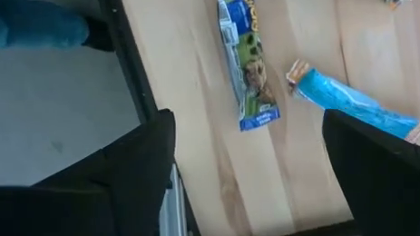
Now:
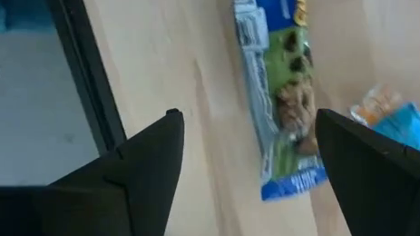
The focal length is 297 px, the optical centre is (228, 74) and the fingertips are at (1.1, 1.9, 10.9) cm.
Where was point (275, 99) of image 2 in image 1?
[244, 70]
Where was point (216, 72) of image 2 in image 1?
[209, 58]
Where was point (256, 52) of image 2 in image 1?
[232, 46]
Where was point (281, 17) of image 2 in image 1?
[244, 27]
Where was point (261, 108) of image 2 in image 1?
[236, 75]
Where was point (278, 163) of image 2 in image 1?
[247, 107]
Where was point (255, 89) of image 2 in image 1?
[232, 66]
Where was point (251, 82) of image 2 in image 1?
[231, 61]
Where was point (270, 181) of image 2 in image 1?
[244, 118]
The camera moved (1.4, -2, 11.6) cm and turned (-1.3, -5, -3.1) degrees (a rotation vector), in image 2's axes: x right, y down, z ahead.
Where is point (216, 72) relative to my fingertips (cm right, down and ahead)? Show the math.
Match in image 1: (209, 58)
Lens distortion: small
Without the rotation = (209, 58) rotated by (1.3, 5, 3.1) degrees = (236, 51)
Disparity in y = 51 - 72 = -21 px
Pixels from centre = 51 - 74 = -23 px
Depth = (focal length * move down - pixels from centre * move ahead) / disparity = (297 * (-2) - (-23) * 11.6) / (-21) = (-594 - (-266.8)) / (-21) = -327.2 / (-21) = 15.6 cm
Right of the camera = (x - centre x) * depth / focal length = (216 - 228) * 15.6 / 297 = -0.6 cm
Down from the camera = (y - centre y) * depth / focal length = (72 - 74) * 15.6 / 297 = -0.1 cm
From the fingertips = (right, down, depth) - fingertips = (-0.6, -0.1, 15.6) - (1.1, 1.9, 10.9) = (-1.7, -2.0, 4.7) cm
Between the fingers? no
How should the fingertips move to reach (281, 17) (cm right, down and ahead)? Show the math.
Match in image 1: (244, 27)
Lens distortion: small
Without the rotation = (244, 27) rotated by (1.3, 5, 3.1) degrees = (273, 21)
Disparity in x = 273 - 281 = -8 px, too small to triangulate
Depth by eye ~ 12.6 cm
Right of the camera = (x - centre x) * depth / focal length = (281 - 228) * 12.6 / 297 = 2.2 cm
Down from the camera = (y - centre y) * depth / focal length = (17 - 74) * 12.6 / 297 = -2.4 cm
From the fingertips = (right, down, depth) - fingertips = (2.2, -2.4, 12.6) - (1.1, 1.9, 10.9) = (1.1, -4.3, 1.7) cm
Between the fingers? no
